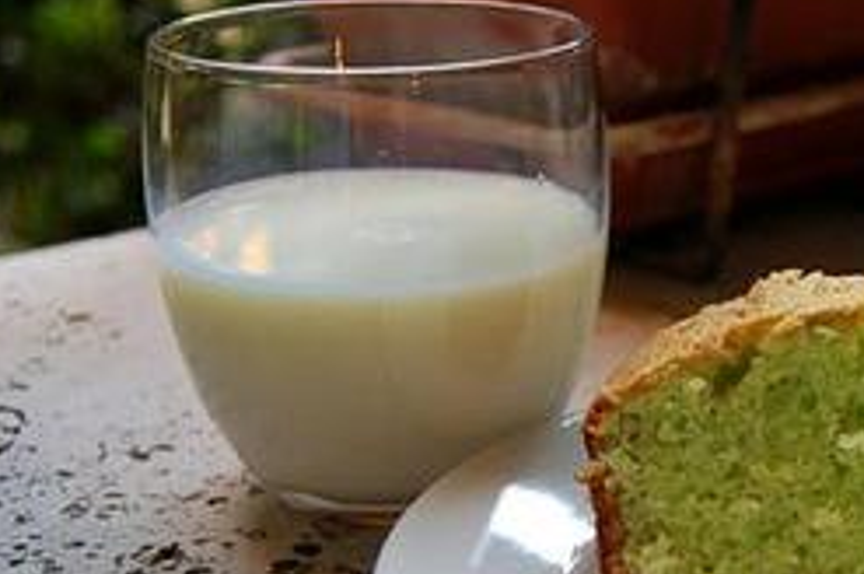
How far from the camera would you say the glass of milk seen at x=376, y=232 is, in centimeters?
Looks like 50.0 cm.
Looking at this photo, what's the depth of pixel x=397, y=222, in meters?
About 0.503 m from the camera.
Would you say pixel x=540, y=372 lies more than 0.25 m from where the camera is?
Yes
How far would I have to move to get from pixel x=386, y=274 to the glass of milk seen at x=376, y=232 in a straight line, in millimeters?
Around 13 mm.
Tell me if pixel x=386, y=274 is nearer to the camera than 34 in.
Yes
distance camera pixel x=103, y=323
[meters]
0.625 m, roughly.
